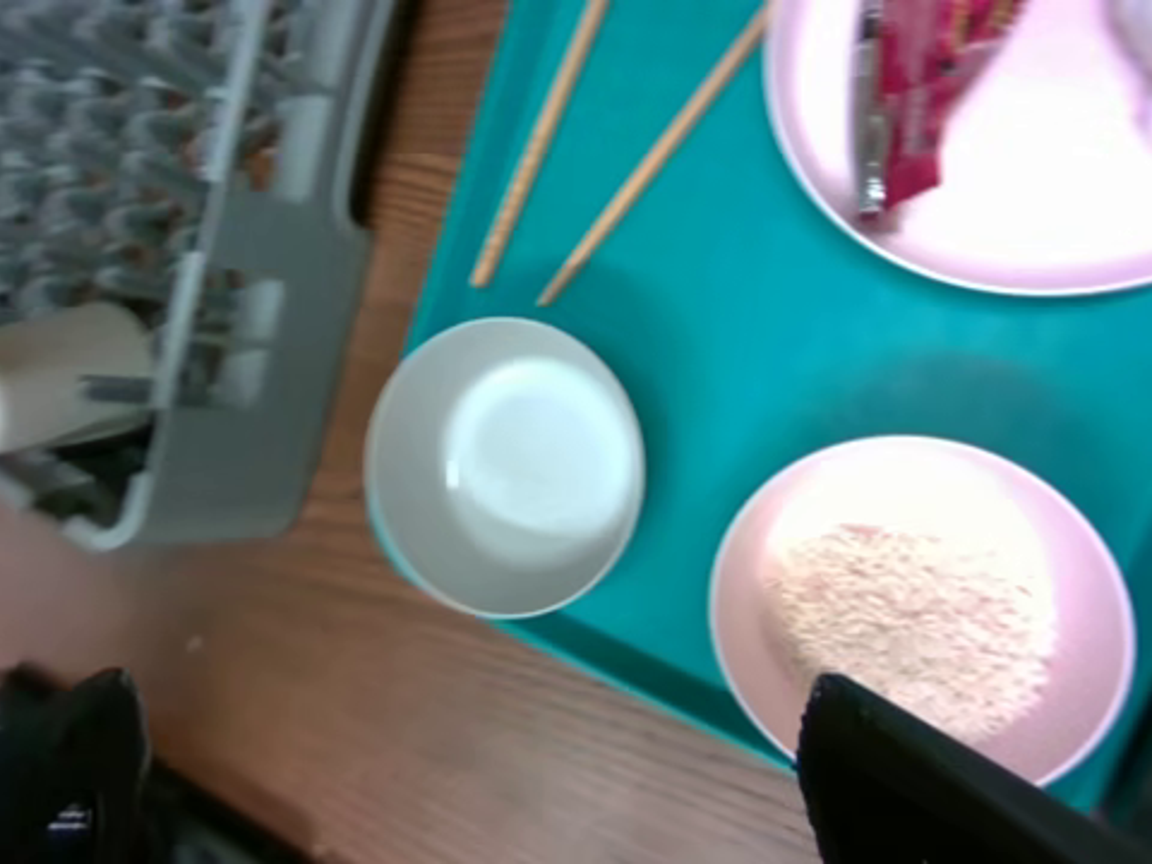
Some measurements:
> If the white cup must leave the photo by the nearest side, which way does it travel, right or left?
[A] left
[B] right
[A]
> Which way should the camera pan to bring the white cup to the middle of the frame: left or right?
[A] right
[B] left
[B]
